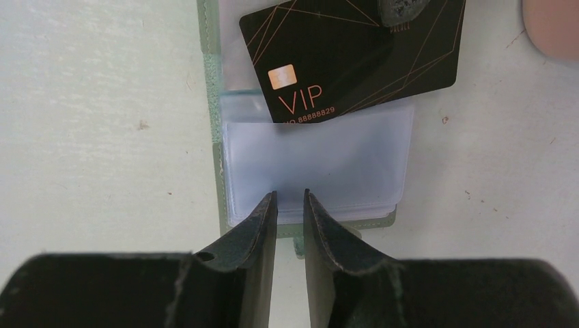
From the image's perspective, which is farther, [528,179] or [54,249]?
[528,179]

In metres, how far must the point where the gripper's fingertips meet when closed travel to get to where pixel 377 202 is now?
0.05

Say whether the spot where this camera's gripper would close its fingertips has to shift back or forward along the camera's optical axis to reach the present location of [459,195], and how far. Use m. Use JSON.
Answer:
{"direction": "forward", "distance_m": 0.043}

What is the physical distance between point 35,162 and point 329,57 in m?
0.14

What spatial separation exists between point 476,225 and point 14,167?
26.7 cm

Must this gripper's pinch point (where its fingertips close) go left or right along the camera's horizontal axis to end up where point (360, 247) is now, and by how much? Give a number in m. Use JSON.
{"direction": "right", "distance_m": 0.020}

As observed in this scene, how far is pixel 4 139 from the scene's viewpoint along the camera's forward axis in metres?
0.13

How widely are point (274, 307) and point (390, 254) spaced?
8.5 centimetres

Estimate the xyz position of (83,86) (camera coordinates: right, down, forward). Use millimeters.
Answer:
(-89, -33, 125)

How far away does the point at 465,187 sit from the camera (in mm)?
190

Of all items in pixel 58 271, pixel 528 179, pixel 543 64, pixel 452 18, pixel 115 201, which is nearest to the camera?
pixel 58 271

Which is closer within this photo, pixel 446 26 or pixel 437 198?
pixel 446 26

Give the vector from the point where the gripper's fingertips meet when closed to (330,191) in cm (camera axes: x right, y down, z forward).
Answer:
(2.2, -0.2, 0.5)

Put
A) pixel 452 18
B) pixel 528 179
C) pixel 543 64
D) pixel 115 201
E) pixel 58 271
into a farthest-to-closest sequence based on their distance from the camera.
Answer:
pixel 528 179 → pixel 543 64 → pixel 115 201 → pixel 452 18 → pixel 58 271

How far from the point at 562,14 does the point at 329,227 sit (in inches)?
7.01

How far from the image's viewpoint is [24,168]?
131 mm

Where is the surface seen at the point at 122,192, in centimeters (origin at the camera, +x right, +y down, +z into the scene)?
(-8.4, 1.4, 14.4)

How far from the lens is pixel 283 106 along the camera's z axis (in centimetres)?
13.0

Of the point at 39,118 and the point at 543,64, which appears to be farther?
the point at 543,64

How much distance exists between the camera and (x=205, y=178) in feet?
0.49

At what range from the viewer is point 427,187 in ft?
0.60

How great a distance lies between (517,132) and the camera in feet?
0.60

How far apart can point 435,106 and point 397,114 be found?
0.04 metres

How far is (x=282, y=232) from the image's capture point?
168mm

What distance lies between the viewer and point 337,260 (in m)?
0.07

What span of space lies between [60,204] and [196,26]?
106 millimetres

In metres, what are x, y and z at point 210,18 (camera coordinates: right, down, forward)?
(-0.035, -0.063, 0.126)
